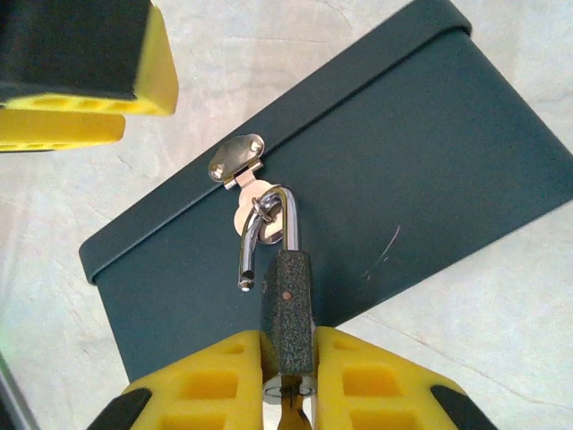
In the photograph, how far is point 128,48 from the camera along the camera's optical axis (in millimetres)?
114

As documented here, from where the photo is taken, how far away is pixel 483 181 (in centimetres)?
11.2

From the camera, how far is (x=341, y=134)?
13.0 cm

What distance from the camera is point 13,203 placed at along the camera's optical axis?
377mm

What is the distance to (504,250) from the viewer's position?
0.207 metres

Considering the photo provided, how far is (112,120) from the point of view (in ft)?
0.618

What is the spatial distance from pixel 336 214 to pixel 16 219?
1.267 ft

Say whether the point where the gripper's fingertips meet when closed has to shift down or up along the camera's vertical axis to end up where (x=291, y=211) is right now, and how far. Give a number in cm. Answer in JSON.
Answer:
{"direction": "up", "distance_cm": 3.6}

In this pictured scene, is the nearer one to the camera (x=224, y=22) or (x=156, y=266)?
(x=156, y=266)

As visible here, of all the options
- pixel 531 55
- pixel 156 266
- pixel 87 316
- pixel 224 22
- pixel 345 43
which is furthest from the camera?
pixel 224 22

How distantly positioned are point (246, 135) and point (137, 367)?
106mm

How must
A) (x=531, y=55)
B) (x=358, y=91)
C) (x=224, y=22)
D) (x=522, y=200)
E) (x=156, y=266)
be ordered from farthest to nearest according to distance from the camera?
(x=224, y=22), (x=531, y=55), (x=156, y=266), (x=358, y=91), (x=522, y=200)

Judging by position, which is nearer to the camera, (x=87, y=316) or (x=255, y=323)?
(x=255, y=323)

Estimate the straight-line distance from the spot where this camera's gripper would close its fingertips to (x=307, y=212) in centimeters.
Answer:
5.4

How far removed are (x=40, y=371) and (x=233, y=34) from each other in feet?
1.146

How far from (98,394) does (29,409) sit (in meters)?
0.076

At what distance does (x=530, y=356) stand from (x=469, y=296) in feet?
0.137

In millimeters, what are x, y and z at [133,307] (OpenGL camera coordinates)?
(-64, -39, -150)

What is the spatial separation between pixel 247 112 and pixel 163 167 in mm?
91

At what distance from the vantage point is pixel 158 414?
0.189 ft

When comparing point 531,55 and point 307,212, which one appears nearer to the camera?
point 307,212

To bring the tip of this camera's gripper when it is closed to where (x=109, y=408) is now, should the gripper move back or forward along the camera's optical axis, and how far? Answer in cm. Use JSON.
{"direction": "back", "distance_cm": 3.4}

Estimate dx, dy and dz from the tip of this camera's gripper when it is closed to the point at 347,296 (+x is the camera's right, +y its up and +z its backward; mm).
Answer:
(21, 7, -28)

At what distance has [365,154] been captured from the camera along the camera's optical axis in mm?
126

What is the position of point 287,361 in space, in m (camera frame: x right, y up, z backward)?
(0.001, -0.031, -0.074)

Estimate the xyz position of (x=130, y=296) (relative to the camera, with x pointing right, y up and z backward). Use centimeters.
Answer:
(-6.6, -3.5, -15.2)

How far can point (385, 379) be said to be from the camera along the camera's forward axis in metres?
0.070
